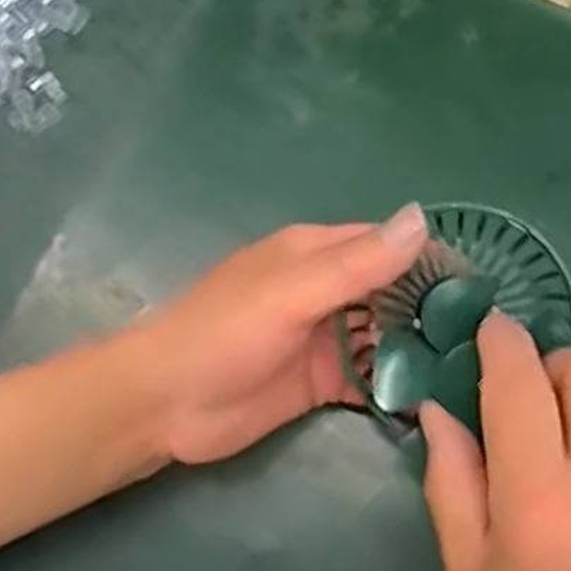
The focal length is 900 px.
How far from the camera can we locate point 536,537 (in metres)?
0.246

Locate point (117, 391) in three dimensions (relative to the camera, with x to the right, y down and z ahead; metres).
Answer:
(-0.059, 0.037, 0.334)

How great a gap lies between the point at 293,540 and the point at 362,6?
0.256m

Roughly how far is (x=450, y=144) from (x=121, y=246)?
0.166 m

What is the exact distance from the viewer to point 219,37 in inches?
17.83

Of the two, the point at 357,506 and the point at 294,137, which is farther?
the point at 294,137

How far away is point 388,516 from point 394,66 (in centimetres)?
21.1

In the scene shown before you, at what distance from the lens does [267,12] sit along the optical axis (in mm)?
452

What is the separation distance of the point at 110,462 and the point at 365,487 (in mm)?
115

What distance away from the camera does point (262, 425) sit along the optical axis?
0.360 metres

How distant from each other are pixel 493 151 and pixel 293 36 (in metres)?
0.118

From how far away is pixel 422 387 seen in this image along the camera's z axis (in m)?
0.317

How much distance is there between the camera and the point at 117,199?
44.7cm

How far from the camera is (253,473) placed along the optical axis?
0.404m

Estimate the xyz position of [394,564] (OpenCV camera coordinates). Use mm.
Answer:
(47, 117, 392)

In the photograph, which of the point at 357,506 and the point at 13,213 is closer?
the point at 357,506

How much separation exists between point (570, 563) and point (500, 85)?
251mm

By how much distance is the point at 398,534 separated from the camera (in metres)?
0.396

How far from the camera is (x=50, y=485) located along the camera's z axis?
351 millimetres

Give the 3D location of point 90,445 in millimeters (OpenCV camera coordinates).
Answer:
(-69, 56, 341)
